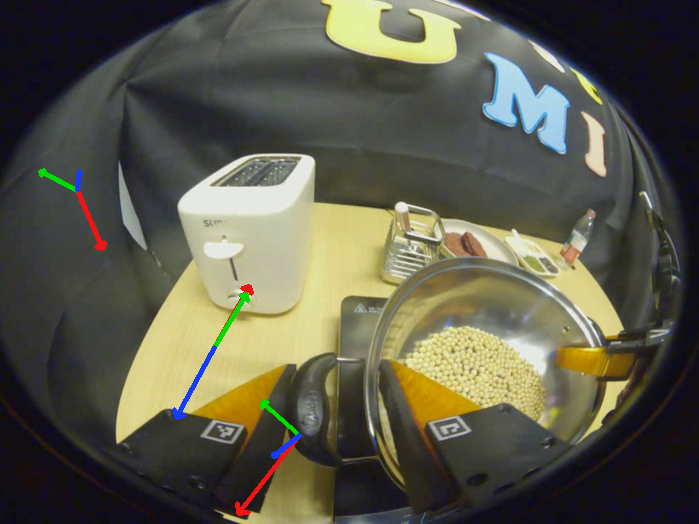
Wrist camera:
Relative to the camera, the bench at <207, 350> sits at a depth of 23.0 cm.
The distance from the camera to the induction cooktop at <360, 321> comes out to 25.1 cm.
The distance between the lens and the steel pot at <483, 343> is 21.4 cm.
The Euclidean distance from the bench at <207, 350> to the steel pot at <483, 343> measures 32.7 cm.
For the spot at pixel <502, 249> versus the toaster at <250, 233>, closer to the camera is the toaster at <250, 233>.
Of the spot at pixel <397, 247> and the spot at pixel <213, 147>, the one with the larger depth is the spot at pixel <213, 147>.
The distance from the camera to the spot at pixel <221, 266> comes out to 21.7 cm.
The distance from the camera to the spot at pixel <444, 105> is 39.3 cm.
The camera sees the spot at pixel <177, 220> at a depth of 54.6 cm.
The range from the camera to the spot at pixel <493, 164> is 49.8 cm.
